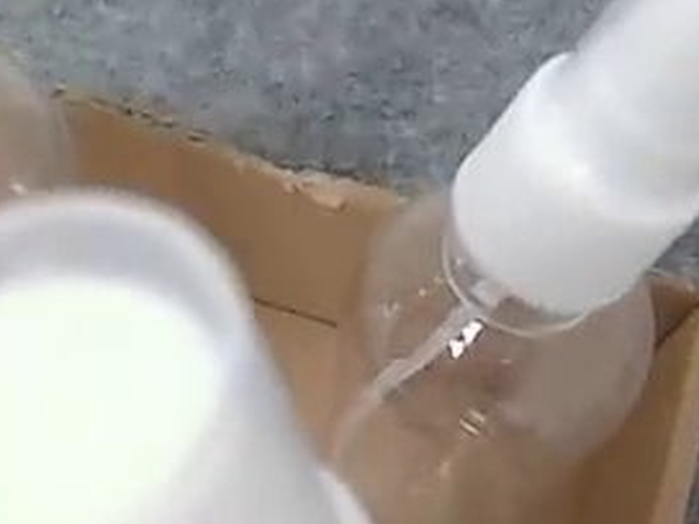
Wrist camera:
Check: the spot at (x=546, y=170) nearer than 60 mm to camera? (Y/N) N.
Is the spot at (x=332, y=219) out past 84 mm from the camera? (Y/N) Y.
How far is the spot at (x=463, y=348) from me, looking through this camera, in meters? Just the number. 0.144
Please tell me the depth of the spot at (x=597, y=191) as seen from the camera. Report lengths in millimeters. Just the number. 116
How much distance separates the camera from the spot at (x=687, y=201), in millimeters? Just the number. 119
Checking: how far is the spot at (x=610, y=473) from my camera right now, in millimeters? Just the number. 210
